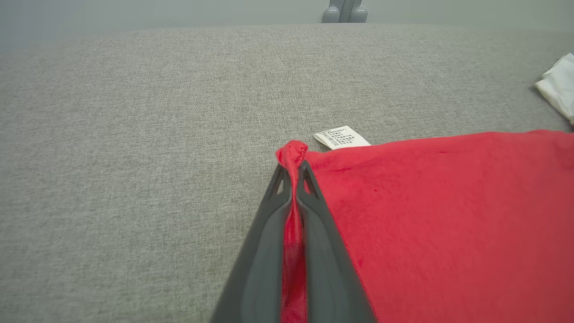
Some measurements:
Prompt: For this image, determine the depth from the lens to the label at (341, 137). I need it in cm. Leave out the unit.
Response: 14.0

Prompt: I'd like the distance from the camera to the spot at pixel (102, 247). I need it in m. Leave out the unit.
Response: 0.104

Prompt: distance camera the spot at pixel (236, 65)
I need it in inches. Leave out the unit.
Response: 6.9

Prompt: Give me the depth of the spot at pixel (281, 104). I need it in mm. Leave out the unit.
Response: 156

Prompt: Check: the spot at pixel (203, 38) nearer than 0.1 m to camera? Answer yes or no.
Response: no

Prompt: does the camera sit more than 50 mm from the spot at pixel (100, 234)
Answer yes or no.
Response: yes

